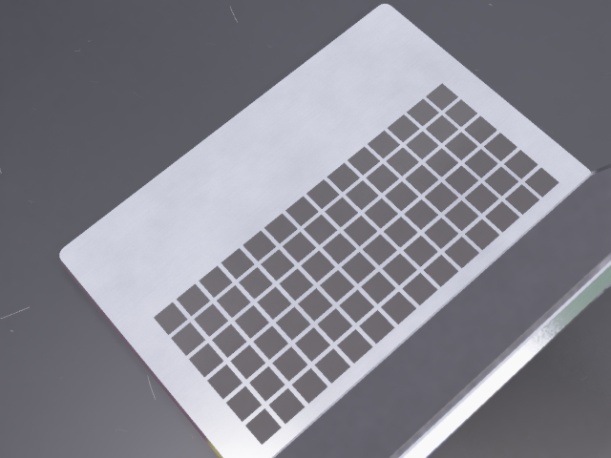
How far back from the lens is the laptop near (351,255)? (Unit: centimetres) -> 59.1
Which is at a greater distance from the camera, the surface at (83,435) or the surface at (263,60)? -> surface at (263,60)
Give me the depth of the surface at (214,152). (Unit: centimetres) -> 63.2
